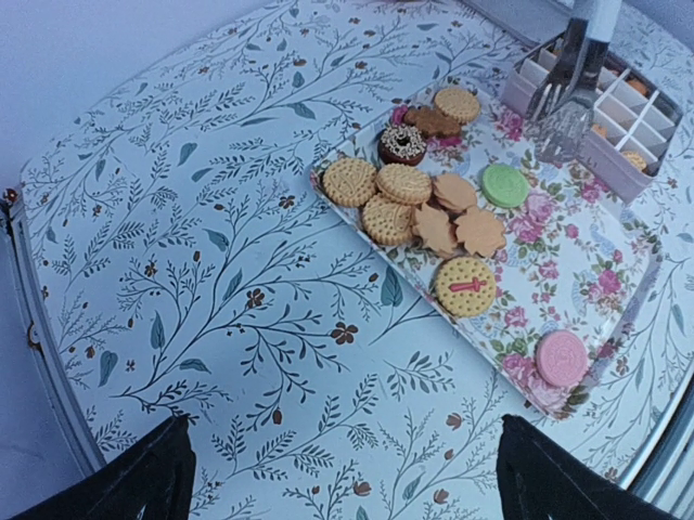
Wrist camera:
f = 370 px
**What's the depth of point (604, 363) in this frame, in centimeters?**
23.1

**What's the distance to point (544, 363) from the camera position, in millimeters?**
241

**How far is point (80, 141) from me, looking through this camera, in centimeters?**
38.2

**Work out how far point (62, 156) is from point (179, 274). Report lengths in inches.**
11.0

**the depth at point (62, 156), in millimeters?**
375

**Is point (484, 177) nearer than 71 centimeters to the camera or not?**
yes

